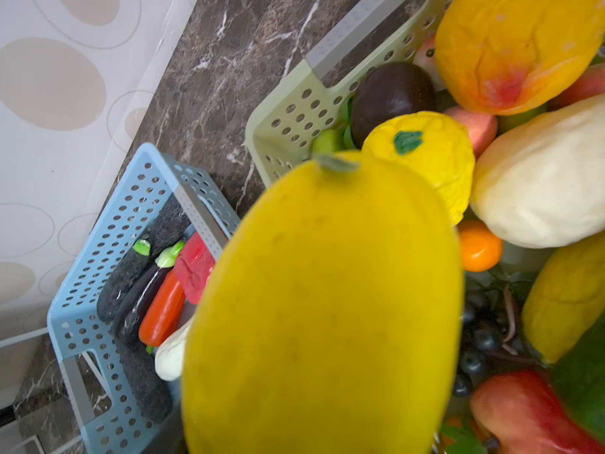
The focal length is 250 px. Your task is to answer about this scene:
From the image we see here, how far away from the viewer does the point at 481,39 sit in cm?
12.3

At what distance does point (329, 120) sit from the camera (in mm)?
222

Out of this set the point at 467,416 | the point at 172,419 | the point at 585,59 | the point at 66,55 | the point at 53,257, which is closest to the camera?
the point at 172,419

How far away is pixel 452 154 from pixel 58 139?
18.11 inches

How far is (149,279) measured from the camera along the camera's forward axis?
311 millimetres

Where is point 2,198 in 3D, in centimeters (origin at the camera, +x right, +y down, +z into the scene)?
(-41.3, -3.6, 32.4)

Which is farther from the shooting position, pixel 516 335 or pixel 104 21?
pixel 104 21

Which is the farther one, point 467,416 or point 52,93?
point 52,93

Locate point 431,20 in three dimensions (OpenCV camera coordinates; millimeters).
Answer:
(85, -128, 172)

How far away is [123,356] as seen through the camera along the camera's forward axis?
334 millimetres

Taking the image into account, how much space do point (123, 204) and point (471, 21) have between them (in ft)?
1.058

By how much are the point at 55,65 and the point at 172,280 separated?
0.273 m

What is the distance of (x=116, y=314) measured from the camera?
12.63 inches

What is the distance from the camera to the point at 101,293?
1.119ft

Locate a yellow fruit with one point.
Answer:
[321,307]

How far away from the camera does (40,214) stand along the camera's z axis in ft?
1.216

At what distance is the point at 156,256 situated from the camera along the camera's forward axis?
317 mm

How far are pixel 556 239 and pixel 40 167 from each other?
0.537 meters
